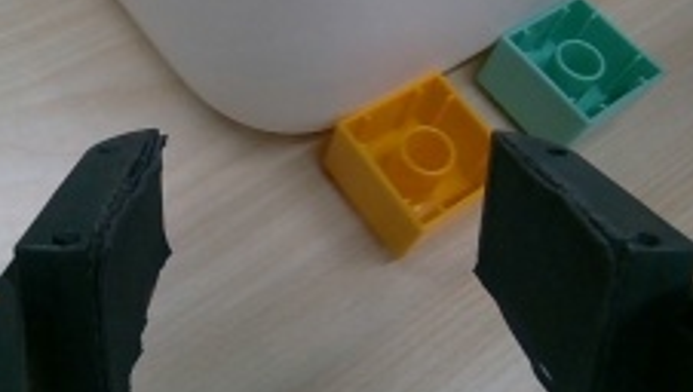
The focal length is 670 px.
Ranking the spot at x=246, y=29 and the green brick at x=574, y=65 by depth, the farther comes out as the green brick at x=574, y=65.
The spot at x=332, y=182 is at a depth of 17.3 centimeters.
The orange brick at x=409, y=157 appears at a camera distance of 16.1 centimeters.
Between the green brick at x=574, y=65 and the orange brick at x=409, y=157, the distance is 5.8 centimeters.
The camera is separated from the spot at x=486, y=307 by 16.7 centimeters.
Along the camera's viewing axis, the spot at x=237, y=1 is 12.8 centimeters out.
